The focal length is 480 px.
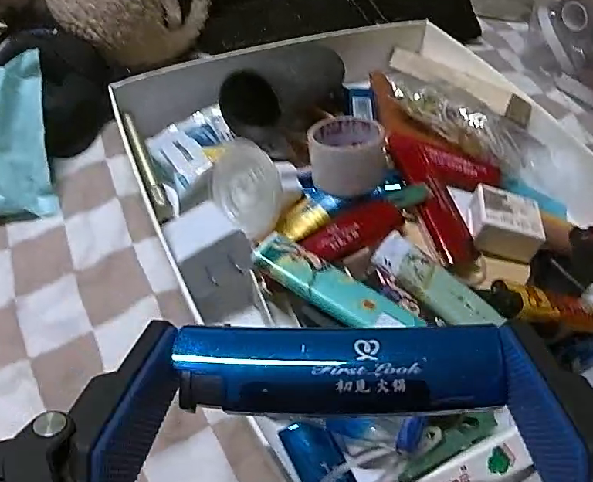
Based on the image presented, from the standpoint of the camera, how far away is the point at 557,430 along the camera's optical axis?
0.07 m

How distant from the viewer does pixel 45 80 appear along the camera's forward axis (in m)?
0.29

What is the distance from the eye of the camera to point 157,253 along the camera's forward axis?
26.1cm

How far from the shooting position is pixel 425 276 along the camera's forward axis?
22.4 centimetres

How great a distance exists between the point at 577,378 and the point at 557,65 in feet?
1.45

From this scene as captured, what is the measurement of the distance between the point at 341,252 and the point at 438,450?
0.11m

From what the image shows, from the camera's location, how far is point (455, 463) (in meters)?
0.18

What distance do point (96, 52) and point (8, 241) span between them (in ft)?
0.46

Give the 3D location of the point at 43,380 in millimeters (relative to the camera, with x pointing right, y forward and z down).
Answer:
(-128, 209, 72)

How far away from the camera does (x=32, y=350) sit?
0.711ft

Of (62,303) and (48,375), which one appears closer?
(48,375)

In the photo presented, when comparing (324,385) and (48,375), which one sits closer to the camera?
(324,385)

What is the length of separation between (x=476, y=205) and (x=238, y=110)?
0.15 metres

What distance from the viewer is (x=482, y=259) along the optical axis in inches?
9.52

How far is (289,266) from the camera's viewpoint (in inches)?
8.20

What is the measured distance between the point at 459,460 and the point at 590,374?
0.11m

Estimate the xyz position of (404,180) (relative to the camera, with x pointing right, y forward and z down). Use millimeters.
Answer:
(61, 263, -34)

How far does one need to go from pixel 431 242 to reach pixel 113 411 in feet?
0.63

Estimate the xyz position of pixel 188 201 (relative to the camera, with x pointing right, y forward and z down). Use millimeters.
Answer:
(-64, 275, -22)

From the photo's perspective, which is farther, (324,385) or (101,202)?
(101,202)

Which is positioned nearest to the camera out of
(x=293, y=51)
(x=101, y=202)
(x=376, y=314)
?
(x=376, y=314)

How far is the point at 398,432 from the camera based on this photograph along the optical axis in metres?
0.17

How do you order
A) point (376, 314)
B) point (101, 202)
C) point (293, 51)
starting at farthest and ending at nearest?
point (293, 51)
point (101, 202)
point (376, 314)
